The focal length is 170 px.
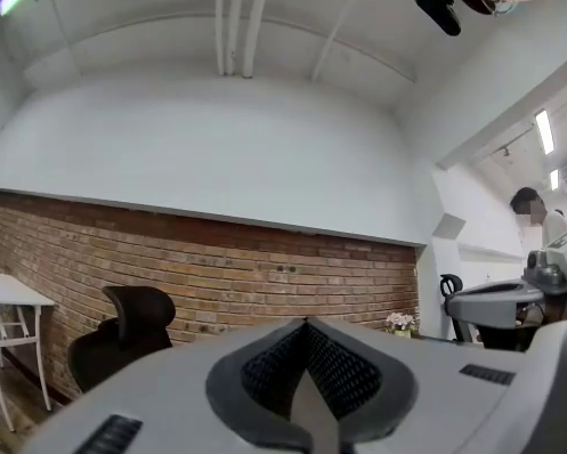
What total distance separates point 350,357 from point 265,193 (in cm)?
93.5

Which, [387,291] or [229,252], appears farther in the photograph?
[387,291]

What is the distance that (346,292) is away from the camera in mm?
994

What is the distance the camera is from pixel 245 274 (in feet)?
3.031

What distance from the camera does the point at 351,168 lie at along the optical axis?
3.804 feet

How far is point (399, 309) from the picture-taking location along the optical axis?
101.5cm

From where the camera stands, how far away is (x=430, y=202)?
1.093m

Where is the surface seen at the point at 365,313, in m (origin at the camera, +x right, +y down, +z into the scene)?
(0.525, 0.567, 0.968)

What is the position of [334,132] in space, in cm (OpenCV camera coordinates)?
(40.4, -77.4, 125.9)

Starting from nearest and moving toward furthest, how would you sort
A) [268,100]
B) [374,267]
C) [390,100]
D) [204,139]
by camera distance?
[204,139] < [374,267] < [268,100] < [390,100]

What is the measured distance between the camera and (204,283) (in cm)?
86.4

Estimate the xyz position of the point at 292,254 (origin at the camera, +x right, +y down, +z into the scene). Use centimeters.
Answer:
(5.3, 16.7, 101.3)

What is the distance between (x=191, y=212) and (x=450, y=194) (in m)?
1.916

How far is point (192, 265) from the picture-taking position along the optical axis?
2.891 ft

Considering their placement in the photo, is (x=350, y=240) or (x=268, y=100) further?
(x=268, y=100)

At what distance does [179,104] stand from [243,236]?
1129 mm

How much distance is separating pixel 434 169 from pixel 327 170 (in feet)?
3.305

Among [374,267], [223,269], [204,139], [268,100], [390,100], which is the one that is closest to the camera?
[223,269]

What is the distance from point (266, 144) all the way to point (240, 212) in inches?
20.25

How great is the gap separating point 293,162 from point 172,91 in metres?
1.205

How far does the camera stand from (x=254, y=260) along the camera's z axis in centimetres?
95.9

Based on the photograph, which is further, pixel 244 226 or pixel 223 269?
pixel 244 226

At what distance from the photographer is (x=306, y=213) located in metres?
0.959
